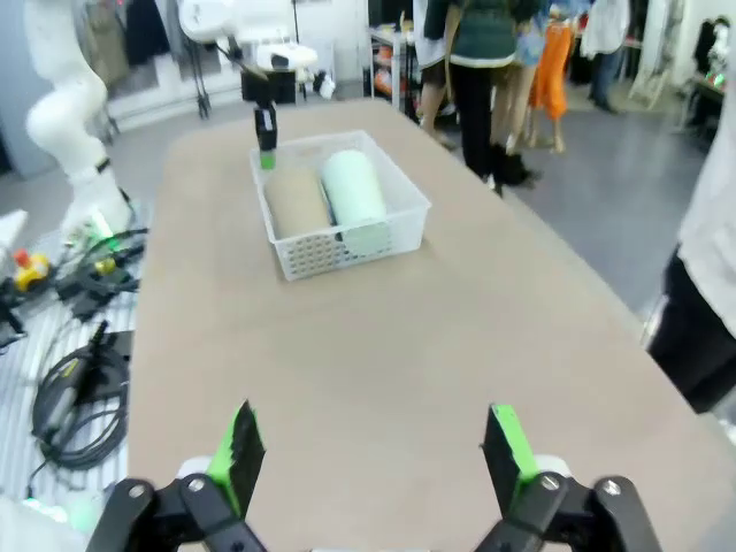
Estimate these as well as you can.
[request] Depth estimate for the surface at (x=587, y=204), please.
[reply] 2239 millimeters
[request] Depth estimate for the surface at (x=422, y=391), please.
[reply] 412 millimeters
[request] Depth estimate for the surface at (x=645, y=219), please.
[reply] 2135 millimeters
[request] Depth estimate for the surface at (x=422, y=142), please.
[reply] 845 millimeters
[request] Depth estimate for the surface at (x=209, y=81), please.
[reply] 3518 millimeters
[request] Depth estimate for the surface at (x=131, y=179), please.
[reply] 2639 millimeters
